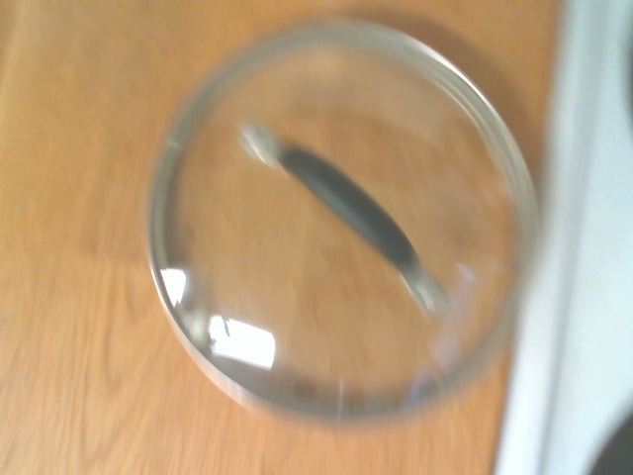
Prompt: I'd like the distance from the camera to the point at x=110, y=221.
[A] 27 cm
[B] 6 cm
[C] 13 cm
Response: [A] 27 cm

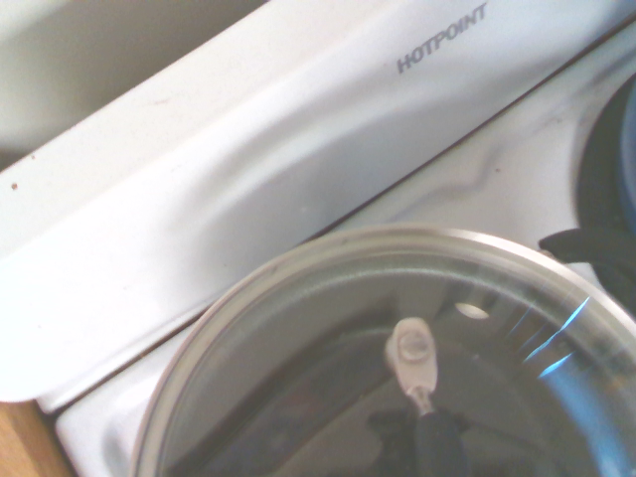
Prompt: I'd like the distance from the camera to the point at x=614, y=56.
[A] 59 cm
[B] 19 cm
[C] 34 cm
Response: [C] 34 cm

